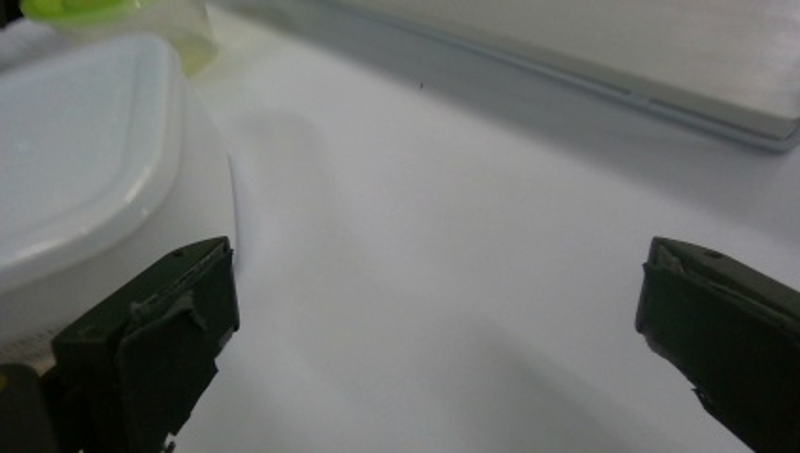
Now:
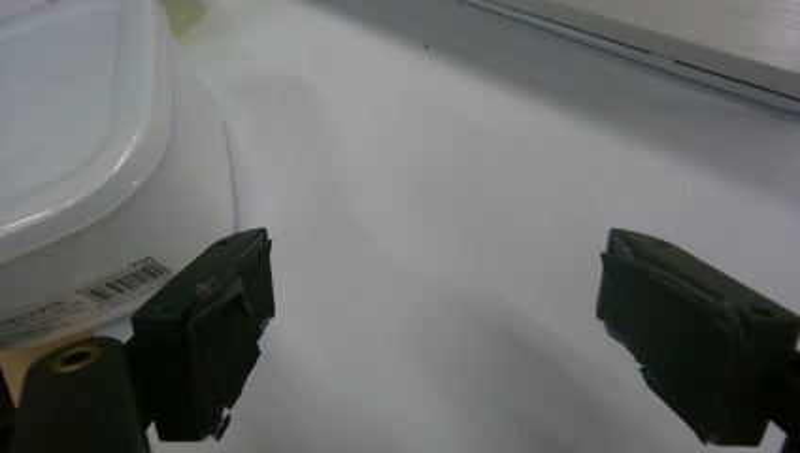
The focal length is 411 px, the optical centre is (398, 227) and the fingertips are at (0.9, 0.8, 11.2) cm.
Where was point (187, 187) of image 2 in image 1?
[194, 218]
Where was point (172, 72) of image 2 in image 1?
[183, 111]
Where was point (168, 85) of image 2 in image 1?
[179, 123]
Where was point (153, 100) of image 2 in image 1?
[165, 137]
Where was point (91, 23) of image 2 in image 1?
[111, 66]
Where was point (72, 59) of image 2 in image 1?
[92, 99]
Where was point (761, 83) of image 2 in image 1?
[735, 122]
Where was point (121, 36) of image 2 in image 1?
[138, 78]
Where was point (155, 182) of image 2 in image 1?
[165, 212]
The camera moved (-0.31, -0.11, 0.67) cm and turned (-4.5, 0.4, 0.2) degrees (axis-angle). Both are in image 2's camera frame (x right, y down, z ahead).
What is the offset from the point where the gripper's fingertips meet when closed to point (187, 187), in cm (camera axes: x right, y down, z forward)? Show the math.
Match in image 1: (194, 218)
Lens distortion: small
With the camera's turn undone = (194, 218) rotated by (4.5, -0.4, -0.2) degrees = (189, 186)
Shift in x = 189 - 187 = 2 px, too small to triangulate
Estimated depth: about 13.5 cm
Right of the camera = (x - centre x) * depth / focal length = (187 - 398) * 13.5 / 411 = -6.9 cm
Down from the camera = (y - centre y) * depth / focal length = (187 - 227) * 13.5 / 411 = -1.3 cm
Offset = (right, down, depth) - fingertips = (-6.9, -1.3, 13.5) - (0.9, 0.8, 11.2) = (-7.8, -2.1, 2.3) cm
Between the fingers? no
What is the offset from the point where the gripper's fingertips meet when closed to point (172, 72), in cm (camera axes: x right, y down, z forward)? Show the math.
Match in image 1: (183, 111)
Lens distortion: small
With the camera's turn undone = (183, 111) rotated by (4.5, -0.4, -0.2) degrees = (173, 76)
Shift in y = 76 - 72 = 4 px, too small to triangulate
Estimated depth: about 14.5 cm
Right of the camera = (x - centre x) * depth / focal length = (172 - 398) * 14.5 / 411 = -8.0 cm
Down from the camera = (y - centre y) * depth / focal length = (72 - 227) * 14.5 / 411 = -5.5 cm
Offset = (right, down, depth) - fingertips = (-8.0, -5.5, 14.5) - (0.9, 0.8, 11.2) = (-8.9, -6.3, 3.3) cm
Between the fingers? no
